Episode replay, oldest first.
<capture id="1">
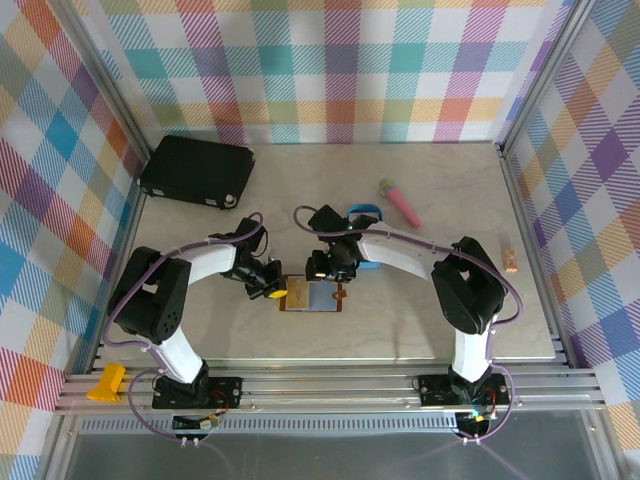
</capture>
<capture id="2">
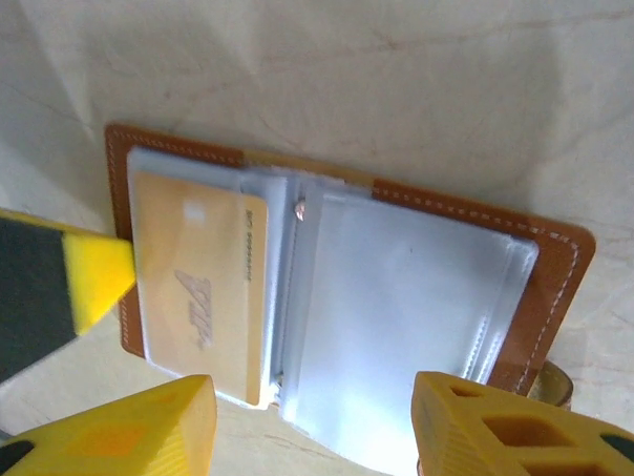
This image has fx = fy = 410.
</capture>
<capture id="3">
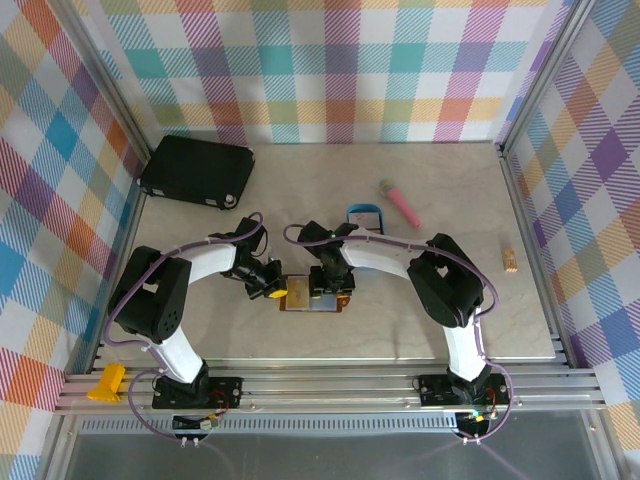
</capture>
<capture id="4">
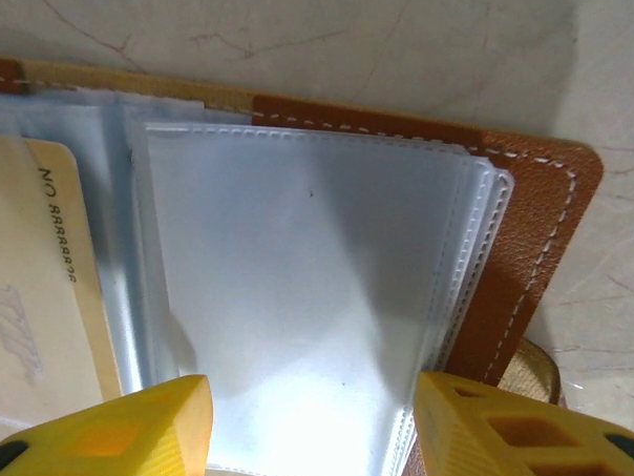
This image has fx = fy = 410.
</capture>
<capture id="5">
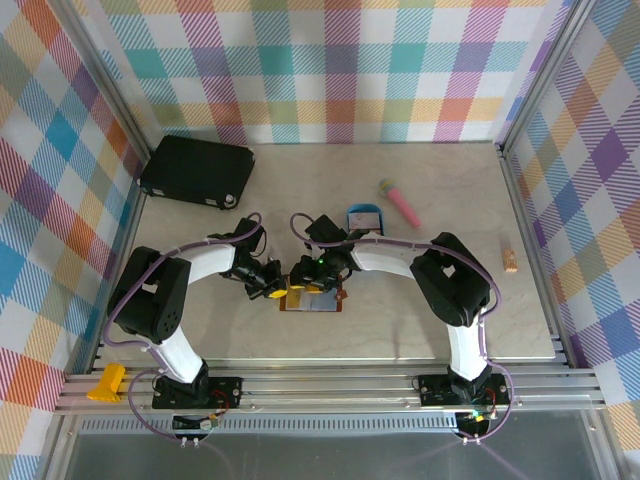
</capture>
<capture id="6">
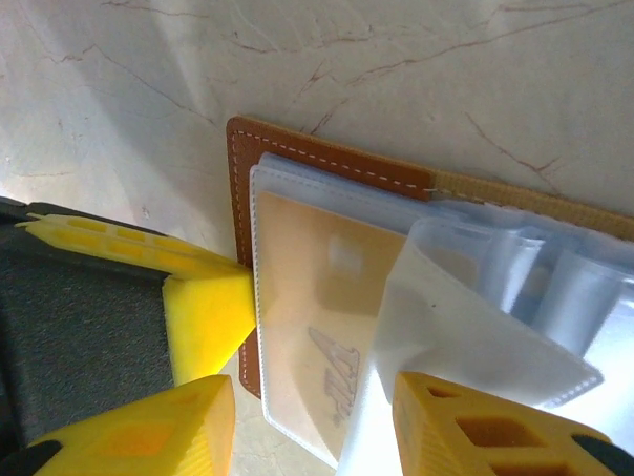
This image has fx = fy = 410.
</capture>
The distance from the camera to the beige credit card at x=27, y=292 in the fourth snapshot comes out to 8.9 cm.
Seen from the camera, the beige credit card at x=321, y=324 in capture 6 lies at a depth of 10.6 cm.
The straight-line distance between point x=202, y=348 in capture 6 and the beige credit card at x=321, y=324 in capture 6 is 3.1 cm.
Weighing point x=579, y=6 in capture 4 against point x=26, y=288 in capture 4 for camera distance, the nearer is point x=579, y=6 in capture 4.
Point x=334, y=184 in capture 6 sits 8.8 cm from the camera.
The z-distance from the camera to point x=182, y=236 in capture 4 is 8.1 cm.
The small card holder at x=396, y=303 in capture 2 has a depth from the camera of 12.8 cm.
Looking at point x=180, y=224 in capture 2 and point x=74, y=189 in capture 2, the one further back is point x=74, y=189 in capture 2.
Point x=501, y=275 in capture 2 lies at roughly 11.4 cm from the camera.
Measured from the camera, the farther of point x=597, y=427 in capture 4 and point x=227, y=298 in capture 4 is point x=227, y=298 in capture 4.
